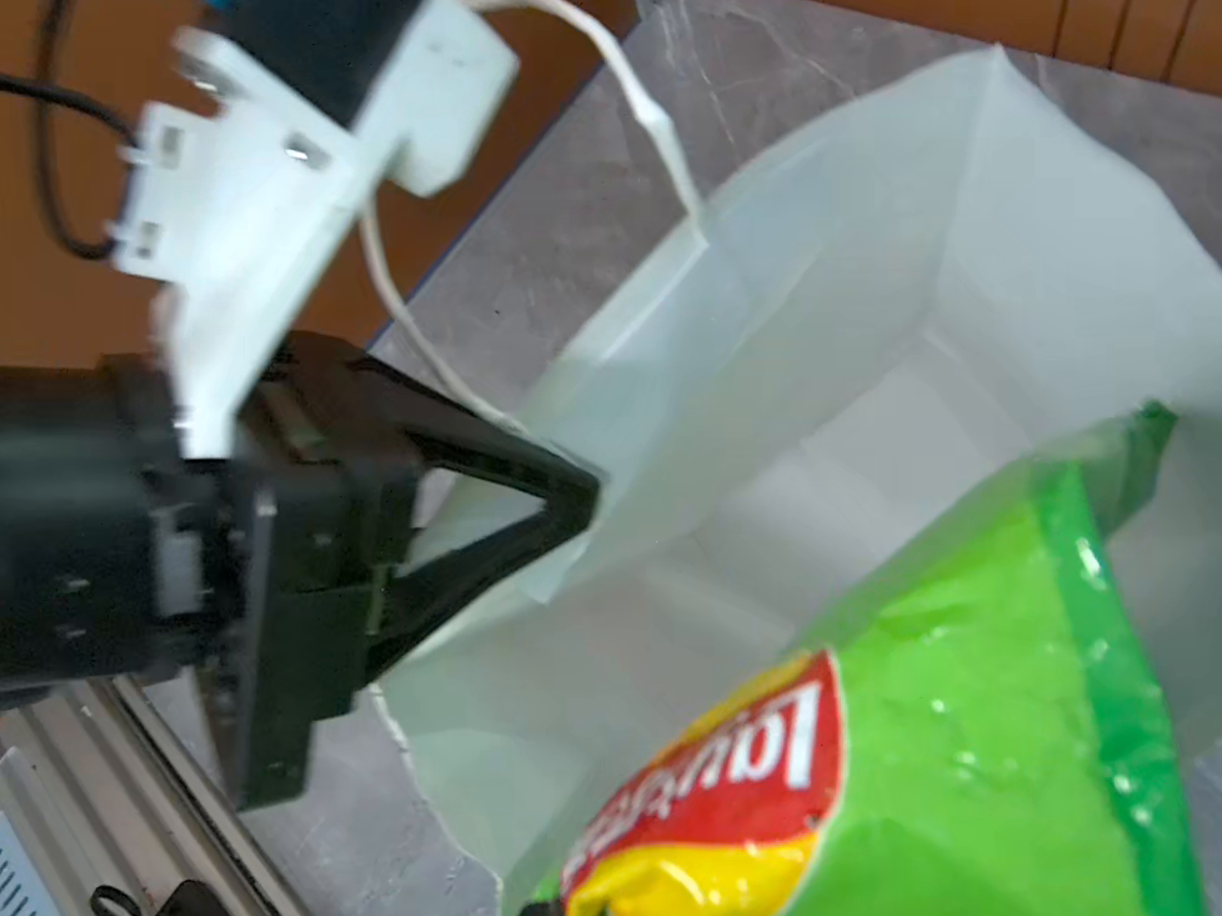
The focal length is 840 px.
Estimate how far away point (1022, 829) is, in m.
0.071
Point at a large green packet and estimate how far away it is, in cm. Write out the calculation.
Position in the image: (874, 781)
Endpoints: (567, 913), (1187, 825)
Span in the image = √((1187 − 567)² + (913 − 825)²) = 626 px
Actual span ≈ 5.5 cm
Distance = focal length × actual span ÷ span in the image = 840 × 5.5 ÷ 626 = 7.4 cm
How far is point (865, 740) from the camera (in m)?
0.078
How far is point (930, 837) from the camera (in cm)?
7.3
